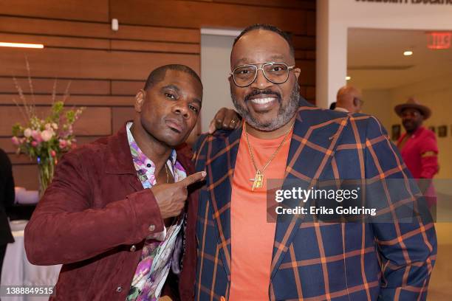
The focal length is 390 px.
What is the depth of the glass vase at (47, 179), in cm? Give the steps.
Edges: (53, 158), (40, 196)
True span: about 31.9 cm
Span in pixels = sqrt((53 - 40)^2 + (196 - 158)^2) = 40 px
Depth = focal length * true span / span in pixels = 390 * 31.9 / 40 = 311.0 cm
